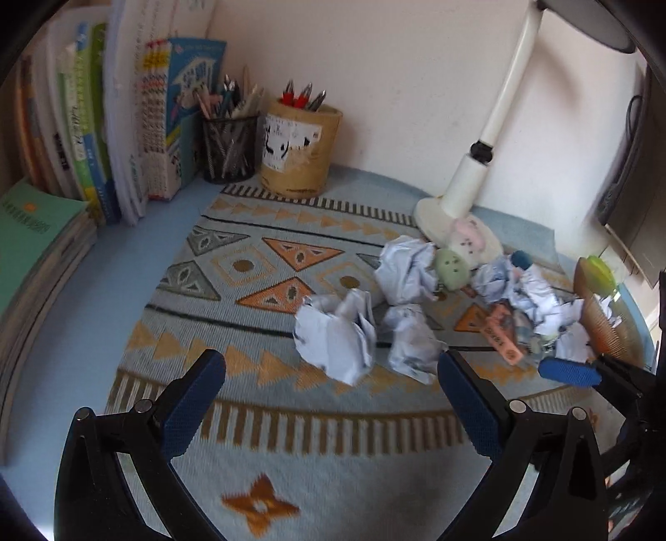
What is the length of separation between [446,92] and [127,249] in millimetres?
473

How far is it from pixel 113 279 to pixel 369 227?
0.296 metres

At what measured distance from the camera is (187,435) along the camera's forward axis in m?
0.064

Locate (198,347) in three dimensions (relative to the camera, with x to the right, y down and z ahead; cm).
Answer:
(-9.5, 5.0, 16.3)

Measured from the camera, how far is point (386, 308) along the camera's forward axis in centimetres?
22.8

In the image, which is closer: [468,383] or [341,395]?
[468,383]

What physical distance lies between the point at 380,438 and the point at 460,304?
0.173 meters

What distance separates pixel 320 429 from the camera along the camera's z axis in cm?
14.4

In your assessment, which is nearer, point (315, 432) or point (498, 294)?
point (315, 432)

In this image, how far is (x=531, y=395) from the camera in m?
0.183

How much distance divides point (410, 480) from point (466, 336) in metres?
0.149

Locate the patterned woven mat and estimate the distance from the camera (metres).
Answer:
(258,416), 0.141 metres

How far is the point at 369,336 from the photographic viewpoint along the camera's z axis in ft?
0.517

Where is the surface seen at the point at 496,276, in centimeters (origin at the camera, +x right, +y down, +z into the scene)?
(18.6, -0.2, 24.3)

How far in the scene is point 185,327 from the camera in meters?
0.170

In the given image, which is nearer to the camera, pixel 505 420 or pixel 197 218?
pixel 505 420

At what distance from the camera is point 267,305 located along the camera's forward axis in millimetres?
202

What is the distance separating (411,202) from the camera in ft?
1.285

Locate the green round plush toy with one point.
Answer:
(451,271)
